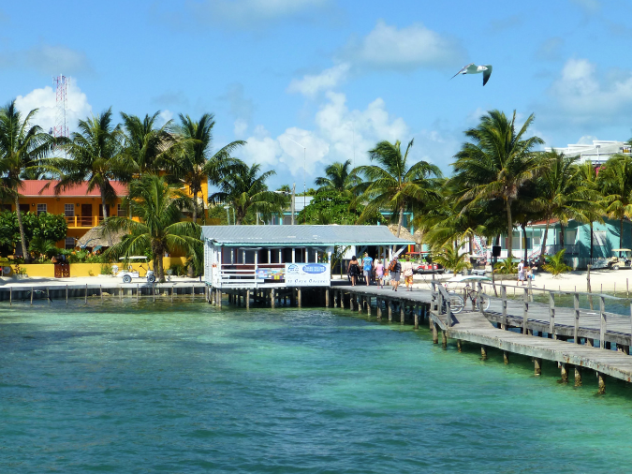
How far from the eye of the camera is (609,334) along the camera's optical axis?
20672 mm

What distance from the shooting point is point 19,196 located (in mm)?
54559

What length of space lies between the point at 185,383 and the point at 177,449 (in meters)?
5.82

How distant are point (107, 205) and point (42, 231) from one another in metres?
6.55

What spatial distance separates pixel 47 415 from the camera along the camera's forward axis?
57.6ft

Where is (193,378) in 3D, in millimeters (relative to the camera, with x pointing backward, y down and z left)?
(-21580, 3686, 3188)

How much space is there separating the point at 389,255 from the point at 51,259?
84.0 ft

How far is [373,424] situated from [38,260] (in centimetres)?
4310

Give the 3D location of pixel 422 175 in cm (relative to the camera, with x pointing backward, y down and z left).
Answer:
(-6065, -445, -774)

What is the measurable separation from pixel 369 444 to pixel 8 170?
4351cm

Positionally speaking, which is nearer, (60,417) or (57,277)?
(60,417)

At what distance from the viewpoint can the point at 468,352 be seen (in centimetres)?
2561

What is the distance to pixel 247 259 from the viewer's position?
39587 millimetres

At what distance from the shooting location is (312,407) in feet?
60.0

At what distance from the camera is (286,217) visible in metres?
76.1

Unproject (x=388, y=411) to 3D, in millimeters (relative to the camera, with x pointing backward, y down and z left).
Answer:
(-17865, 3731, -1538)

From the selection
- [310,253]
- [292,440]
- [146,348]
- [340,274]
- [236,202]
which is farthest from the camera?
[236,202]

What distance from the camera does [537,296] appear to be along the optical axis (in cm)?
4590

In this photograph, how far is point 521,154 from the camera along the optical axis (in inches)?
2044

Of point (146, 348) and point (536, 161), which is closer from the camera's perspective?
point (146, 348)

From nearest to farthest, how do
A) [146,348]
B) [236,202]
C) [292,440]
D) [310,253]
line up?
[292,440]
[146,348]
[310,253]
[236,202]

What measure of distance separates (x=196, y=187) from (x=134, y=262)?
7635mm

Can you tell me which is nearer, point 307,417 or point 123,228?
point 307,417
